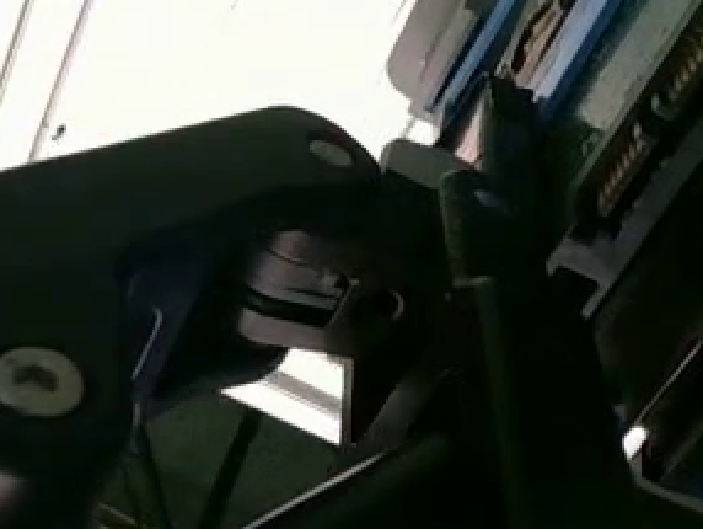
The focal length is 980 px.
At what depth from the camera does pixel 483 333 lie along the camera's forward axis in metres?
0.089

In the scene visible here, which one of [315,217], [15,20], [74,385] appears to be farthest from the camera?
[15,20]

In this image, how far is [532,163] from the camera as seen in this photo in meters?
0.136

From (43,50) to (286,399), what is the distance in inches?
5.97

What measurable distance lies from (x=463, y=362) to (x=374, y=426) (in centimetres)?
1.9

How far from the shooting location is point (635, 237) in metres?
0.113

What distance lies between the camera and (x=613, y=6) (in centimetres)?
13.7

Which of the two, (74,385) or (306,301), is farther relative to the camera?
(306,301)

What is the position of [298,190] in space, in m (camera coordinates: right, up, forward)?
(-0.005, 0.008, 0.104)

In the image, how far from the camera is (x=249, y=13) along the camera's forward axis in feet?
0.998

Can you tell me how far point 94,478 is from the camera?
0.071 meters

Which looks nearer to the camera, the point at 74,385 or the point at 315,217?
the point at 74,385

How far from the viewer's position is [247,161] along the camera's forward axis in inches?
4.13

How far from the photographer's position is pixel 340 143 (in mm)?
115

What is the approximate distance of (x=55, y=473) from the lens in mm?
68

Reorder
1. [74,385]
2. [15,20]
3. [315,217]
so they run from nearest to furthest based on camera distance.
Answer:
1. [74,385]
2. [315,217]
3. [15,20]

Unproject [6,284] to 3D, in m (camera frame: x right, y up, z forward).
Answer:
(-0.026, -0.001, 0.080)

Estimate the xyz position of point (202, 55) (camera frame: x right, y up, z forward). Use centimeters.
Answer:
(-4.5, 6.5, 31.5)

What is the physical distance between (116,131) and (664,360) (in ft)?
0.830

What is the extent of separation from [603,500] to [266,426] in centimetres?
143.7

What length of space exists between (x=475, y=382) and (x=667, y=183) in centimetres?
3.9

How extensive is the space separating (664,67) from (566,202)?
21 millimetres
